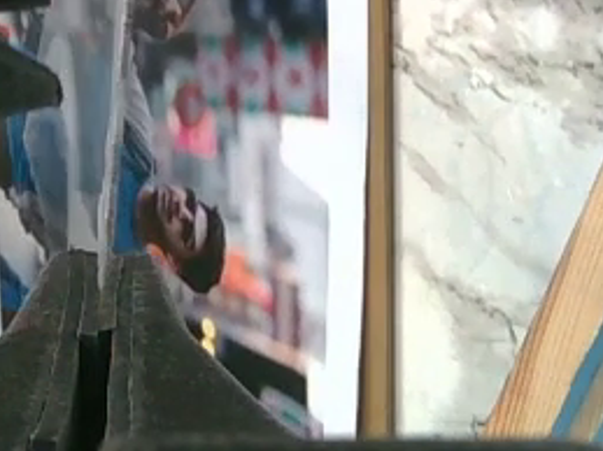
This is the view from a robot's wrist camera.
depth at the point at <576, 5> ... 0.227 m
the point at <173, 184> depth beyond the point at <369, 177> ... 0.078 m
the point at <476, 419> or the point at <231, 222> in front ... The point at <476, 419>
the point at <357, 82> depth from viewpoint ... 0.277 m
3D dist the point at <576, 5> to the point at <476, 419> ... 0.120 m
